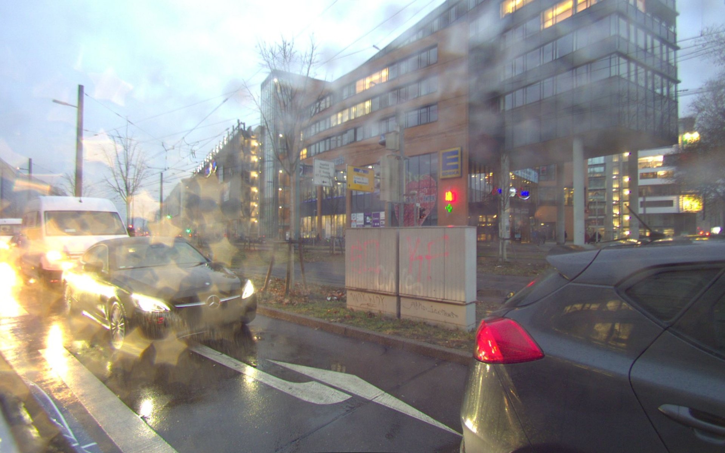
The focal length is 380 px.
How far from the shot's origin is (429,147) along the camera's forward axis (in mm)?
41610

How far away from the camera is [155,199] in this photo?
48.4 meters

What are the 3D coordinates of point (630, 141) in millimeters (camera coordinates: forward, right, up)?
(34489, 24990, 7437)

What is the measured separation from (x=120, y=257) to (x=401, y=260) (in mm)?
4670

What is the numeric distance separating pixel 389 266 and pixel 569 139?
34.2m

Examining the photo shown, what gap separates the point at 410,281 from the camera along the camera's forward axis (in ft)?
19.1

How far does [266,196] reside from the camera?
6785 centimetres

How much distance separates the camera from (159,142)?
81.0 ft

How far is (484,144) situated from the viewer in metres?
40.4

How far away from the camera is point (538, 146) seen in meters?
36.4

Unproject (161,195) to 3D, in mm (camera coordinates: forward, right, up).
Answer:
(51672, -26854, 3981)

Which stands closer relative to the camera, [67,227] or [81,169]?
[67,227]

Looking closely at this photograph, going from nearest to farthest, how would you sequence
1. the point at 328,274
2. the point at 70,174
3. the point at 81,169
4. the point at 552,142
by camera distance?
the point at 328,274, the point at 81,169, the point at 70,174, the point at 552,142

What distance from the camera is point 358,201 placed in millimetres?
33806

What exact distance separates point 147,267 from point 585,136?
3571 centimetres

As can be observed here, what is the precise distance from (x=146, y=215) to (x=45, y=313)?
56546mm

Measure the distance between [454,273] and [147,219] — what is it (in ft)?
203

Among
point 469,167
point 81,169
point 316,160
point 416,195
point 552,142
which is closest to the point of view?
point 416,195

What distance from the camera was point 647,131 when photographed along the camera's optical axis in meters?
31.9

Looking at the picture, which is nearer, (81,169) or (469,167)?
(81,169)

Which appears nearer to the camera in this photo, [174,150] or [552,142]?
[174,150]

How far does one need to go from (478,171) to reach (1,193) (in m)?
75.9

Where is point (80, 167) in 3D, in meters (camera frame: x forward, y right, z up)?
(21.35, -15.65, 3.19)
